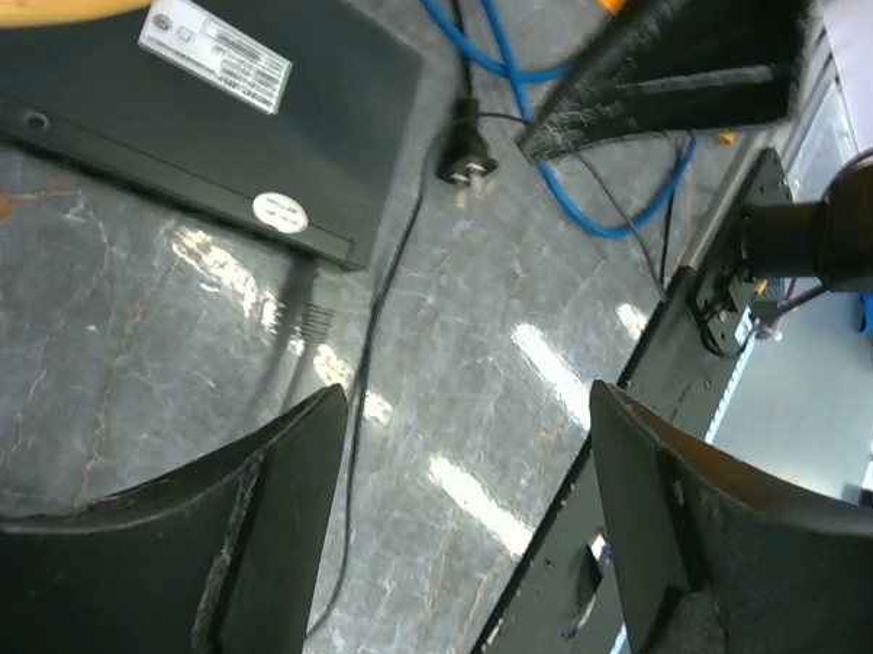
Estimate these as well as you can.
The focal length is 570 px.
**With y measured upward from the image's bottom edge, which of the white label at (181,32) or the dark plug at (466,163) comes first when sorting by y ascending?**
The dark plug

**If the white label at (181,32) were mistakenly moved to exactly where the dark plug at (466,163) is, would it shift to the right or left?**
Right

**To line the dark plug at (466,163) up horizontally with the white label at (181,32) in the image, which way should it not slide, right or left?**
Right

**Would the white label at (181,32) need a longer hook than the dark plug at (466,163) to pull it in to the camera?**
No

